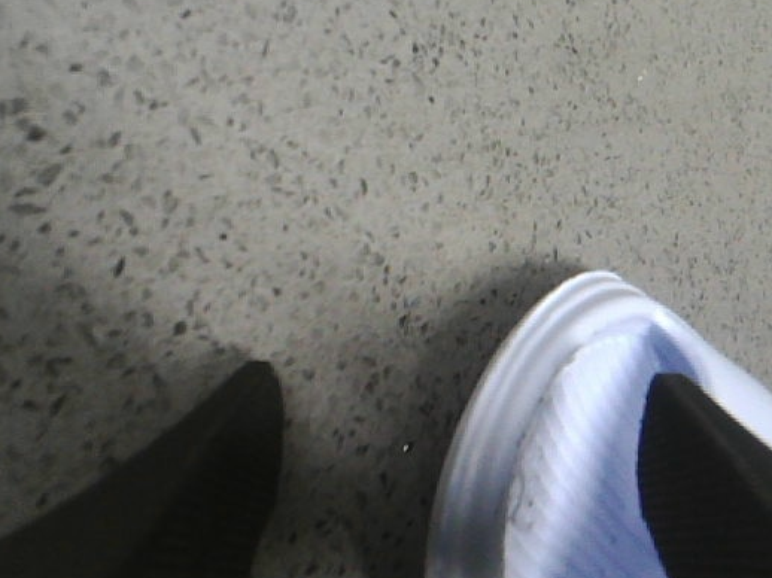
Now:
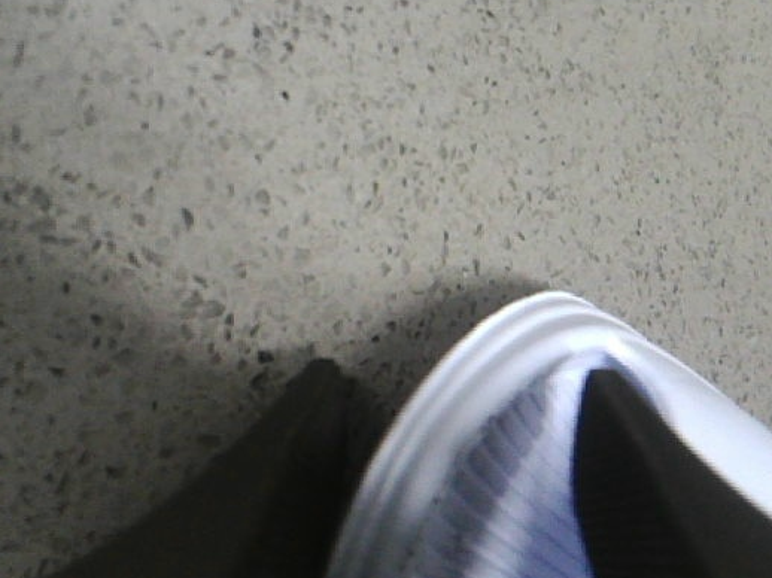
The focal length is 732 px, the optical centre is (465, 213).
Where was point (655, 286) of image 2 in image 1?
[686, 292]
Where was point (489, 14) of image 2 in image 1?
[574, 50]
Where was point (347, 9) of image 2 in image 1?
[476, 37]
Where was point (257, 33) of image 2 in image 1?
[415, 49]
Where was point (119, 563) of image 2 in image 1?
on the gripper
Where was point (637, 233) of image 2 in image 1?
[674, 244]
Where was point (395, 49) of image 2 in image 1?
[507, 72]
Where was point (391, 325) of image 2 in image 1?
[493, 292]
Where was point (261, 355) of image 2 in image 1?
[405, 301]
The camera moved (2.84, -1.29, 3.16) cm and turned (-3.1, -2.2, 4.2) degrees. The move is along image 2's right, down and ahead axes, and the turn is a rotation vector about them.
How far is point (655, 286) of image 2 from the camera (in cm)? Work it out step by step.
Match in image 1: (686, 292)
Lens distortion: small
Without the rotation = (686, 292) rotated by (3.1, 2.2, -4.2) degrees = (720, 235)
Shift in x = 720 − 655 = 65 px
Pixels from centre = 720 − 465 = 255 px
Depth = (focal length × move right − pixels from centre × move ahead) ÷ shift = (732 × 2.84 − 255 × 3.16) ÷ 65 = (2078.88 − 805.8) ÷ 65 = 1273.08 ÷ 65 = 19.6 cm
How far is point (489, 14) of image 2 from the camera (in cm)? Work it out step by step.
Match in image 1: (574, 50)
Lens distortion: small
Without the rotation = (574, 50) rotated by (3.1, 2.2, -4.2) degrees = (591, -2)
Shift in x = 591 − 489 = 102 px
Pixels from centre = 591 − 465 = 126 px
Depth = (focal length × move right − pixels from centre × move ahead) ÷ shift = (732 × 2.84 − 126 × 3.16) ÷ 102 = (2078.88 − 398.16) ÷ 102 = 1680.72 ÷ 102 = 16.5 cm
